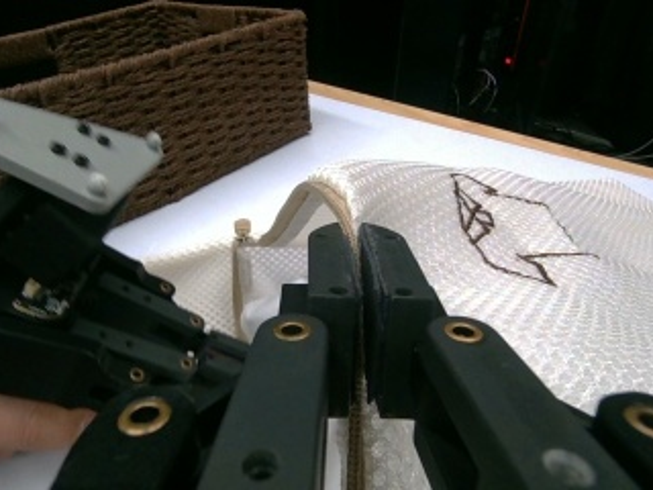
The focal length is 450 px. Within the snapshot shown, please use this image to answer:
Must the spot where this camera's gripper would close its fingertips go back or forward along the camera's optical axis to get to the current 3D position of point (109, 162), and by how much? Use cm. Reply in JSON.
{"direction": "forward", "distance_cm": 3.0}

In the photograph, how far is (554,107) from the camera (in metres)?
1.675

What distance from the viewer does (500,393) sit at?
0.189 feet

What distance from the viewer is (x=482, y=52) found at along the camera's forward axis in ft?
5.657

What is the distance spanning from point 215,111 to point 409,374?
1.172ft

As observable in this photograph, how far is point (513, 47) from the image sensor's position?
1.692 m

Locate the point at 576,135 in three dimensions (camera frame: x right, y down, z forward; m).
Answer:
(0.928, -0.406, 1.668)

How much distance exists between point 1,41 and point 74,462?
572 millimetres

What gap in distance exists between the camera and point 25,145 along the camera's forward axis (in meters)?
0.125

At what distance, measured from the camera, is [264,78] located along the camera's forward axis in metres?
0.418

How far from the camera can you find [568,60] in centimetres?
158.4

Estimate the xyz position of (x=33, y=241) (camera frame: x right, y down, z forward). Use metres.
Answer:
(-0.093, -0.001, 0.137)

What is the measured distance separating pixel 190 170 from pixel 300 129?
14.2 centimetres

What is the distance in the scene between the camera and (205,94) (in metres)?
0.374

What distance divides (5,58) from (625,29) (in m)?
1.802

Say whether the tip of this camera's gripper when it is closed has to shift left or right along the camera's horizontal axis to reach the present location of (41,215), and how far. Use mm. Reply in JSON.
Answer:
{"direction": "left", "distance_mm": 93}

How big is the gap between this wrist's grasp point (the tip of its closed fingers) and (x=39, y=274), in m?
0.104

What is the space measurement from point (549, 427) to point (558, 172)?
409 mm

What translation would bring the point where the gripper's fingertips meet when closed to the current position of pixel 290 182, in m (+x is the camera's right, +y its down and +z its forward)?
(-0.039, -0.064, 0.294)

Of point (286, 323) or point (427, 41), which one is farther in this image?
point (427, 41)

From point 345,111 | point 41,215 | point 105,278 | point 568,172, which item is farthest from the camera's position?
point 345,111

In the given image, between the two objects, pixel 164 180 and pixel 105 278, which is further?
pixel 164 180

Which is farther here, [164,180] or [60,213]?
[164,180]

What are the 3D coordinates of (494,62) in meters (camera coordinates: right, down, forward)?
(0.654, -0.712, 1.739)

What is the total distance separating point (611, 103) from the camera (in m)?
1.635

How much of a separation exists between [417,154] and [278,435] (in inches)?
16.64

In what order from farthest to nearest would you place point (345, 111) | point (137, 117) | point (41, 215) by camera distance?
point (345, 111) > point (137, 117) > point (41, 215)
